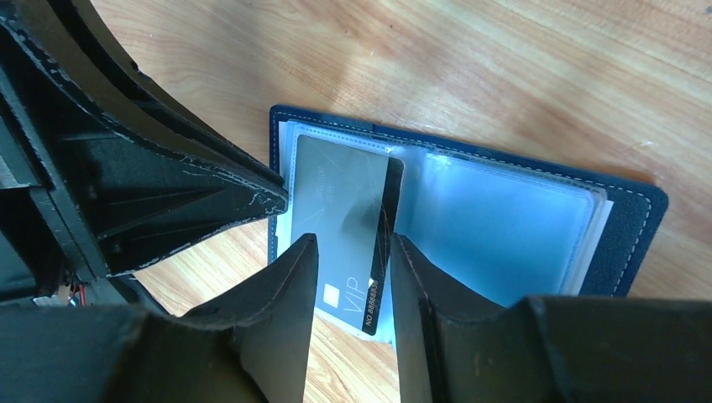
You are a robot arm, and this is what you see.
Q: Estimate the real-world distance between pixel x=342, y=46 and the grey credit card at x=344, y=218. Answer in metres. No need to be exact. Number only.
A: 0.07
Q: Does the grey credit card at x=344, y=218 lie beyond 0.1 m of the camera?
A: Yes
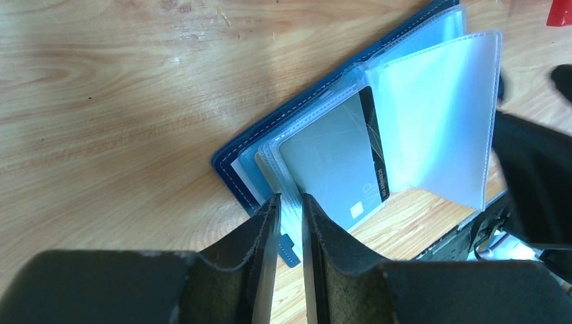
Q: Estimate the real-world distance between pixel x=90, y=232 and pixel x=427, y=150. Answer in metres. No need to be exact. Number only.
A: 0.17
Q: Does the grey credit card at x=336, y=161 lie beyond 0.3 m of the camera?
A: No
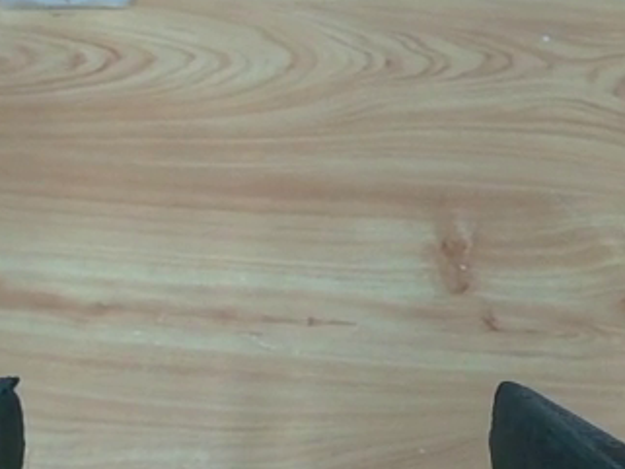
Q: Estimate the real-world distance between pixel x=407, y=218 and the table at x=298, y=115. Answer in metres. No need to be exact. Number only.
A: 0.07
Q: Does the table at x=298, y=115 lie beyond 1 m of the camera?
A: No
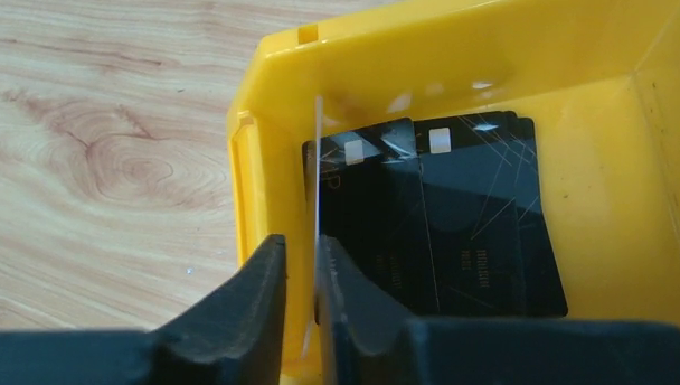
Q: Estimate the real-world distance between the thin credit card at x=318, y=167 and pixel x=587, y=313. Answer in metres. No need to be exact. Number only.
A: 0.12
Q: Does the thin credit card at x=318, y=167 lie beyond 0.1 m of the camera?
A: Yes
